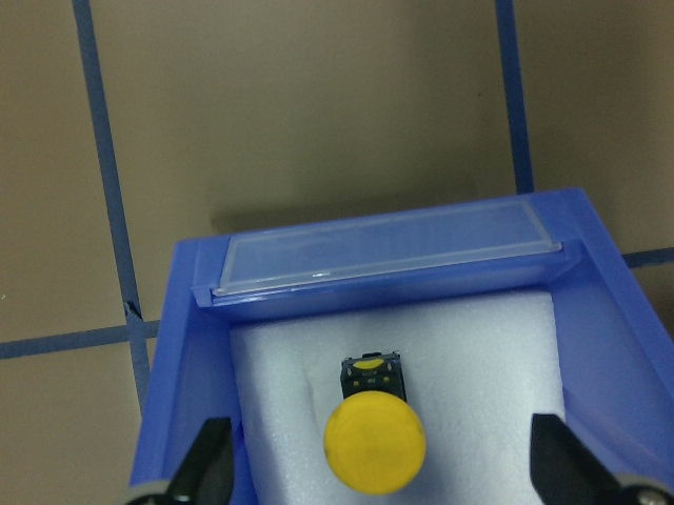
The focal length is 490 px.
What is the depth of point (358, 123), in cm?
27.9
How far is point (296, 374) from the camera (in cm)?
25.8
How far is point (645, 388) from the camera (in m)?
0.180
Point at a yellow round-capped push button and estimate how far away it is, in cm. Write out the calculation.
Location: (373, 439)
Edges: (323, 442), (424, 442)
Span in the image = 424 - 323 = 101 px
Actual span: about 3.7 cm
Distance from the camera = focal length * actual span / span in the image = 490 * 3.7 / 101 = 18.0 cm
